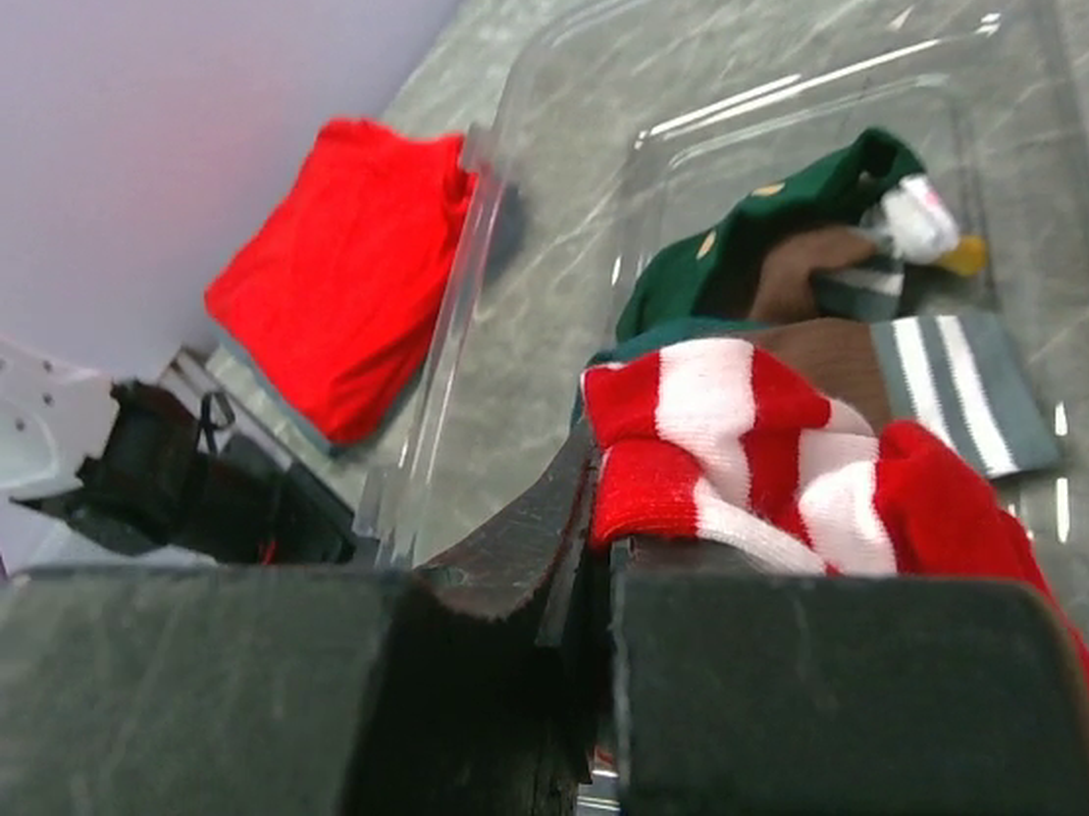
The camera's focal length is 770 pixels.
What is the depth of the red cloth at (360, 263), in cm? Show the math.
Real size: about 22.2 cm
Opposite edges: (272, 386), (452, 136)
Size in the image = sqrt((452 - 272)^2 + (386 - 136)^2) = 308 px
Distance from the camera = focal length * real size / size in the image = 770 * 22.2 / 308 = 55.5 cm
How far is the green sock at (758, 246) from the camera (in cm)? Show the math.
Real size: about 17.6 cm
Opposite edges: (617, 339), (908, 149)
Size in the image = sqrt((908 - 617)^2 + (339 - 149)^2) = 348 px
Distance from the camera = focal length * real size / size in the image = 770 * 17.6 / 348 = 38.9 cm
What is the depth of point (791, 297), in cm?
35.1
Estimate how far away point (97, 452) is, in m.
0.421
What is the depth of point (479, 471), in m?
0.460
